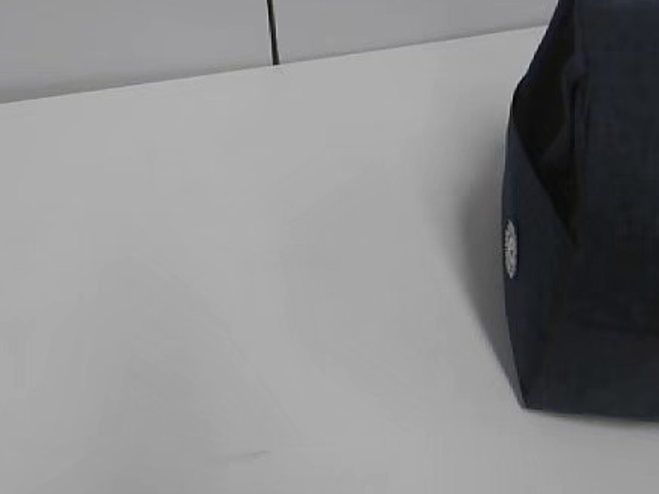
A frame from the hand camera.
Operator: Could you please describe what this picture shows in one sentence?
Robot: A dark navy, fabric-like item with a small pale round emblem on its side stands at the right of a plain white surface, with pale panels behind it.
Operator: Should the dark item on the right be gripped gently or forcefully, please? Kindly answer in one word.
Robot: Gently
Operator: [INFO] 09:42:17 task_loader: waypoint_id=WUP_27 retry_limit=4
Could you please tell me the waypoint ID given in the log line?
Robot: It is WUP_27.
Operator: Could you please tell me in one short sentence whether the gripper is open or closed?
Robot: I can't tell, because no gripper fingers are clearly visible in the photo.
Operator: Quick check: how far is the small pale round badge at pixel <510, 247> from pixel <30, 408>? Tell me briefly.
Robot: My estimate is 290 mm.
Operator: Depth check: is pixel <575, 383> in front of pixel <0, 267> from the camera's point of view?
Robot: yes
Operator: From the camera, how far is pixel <539, 198>? Tell me briefly.
Robot: Pixel <539, 198> sits about 381 mm away.
